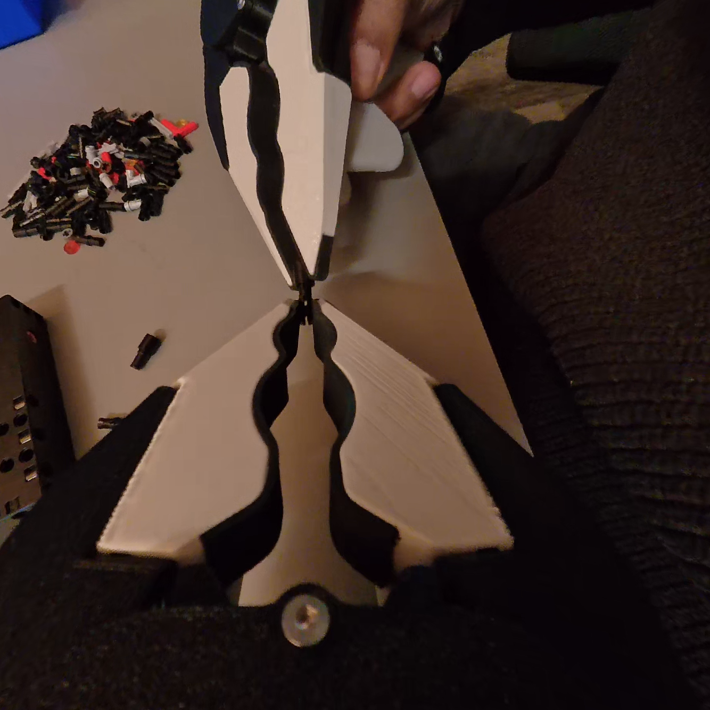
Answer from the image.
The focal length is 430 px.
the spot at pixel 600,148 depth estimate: 18 cm
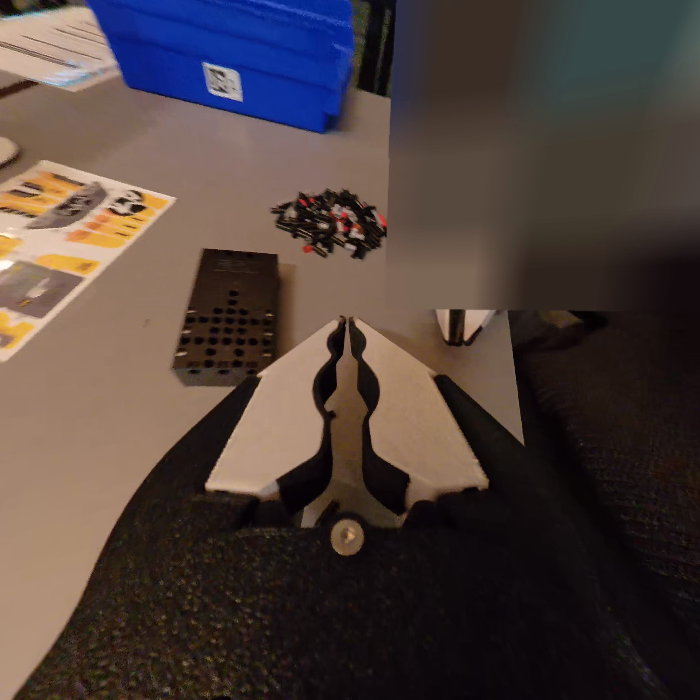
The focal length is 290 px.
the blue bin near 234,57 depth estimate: 35 cm
